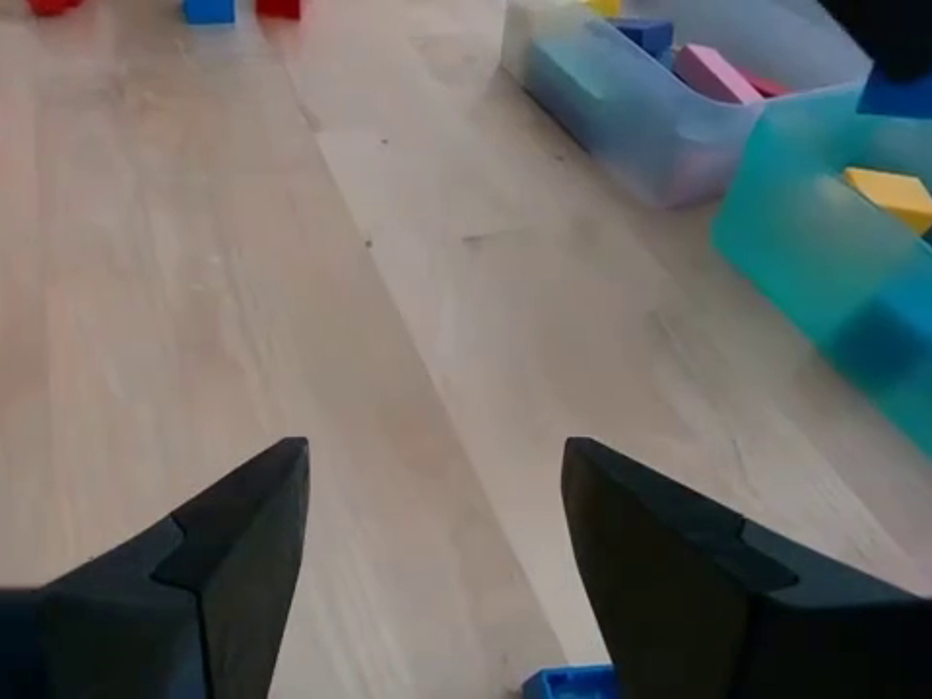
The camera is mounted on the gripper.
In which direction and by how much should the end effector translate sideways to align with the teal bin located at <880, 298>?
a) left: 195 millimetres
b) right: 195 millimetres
b)
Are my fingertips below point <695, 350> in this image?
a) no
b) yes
b)
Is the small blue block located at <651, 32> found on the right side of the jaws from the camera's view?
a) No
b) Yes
b)
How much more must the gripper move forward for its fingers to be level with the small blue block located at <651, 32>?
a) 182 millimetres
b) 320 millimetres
b)
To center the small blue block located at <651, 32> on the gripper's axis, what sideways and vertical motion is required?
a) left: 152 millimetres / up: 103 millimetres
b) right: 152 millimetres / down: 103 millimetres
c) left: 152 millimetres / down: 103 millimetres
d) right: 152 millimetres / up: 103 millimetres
d)
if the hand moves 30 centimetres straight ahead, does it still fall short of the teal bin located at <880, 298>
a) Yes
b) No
b)
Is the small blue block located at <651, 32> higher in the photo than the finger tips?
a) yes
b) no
a)
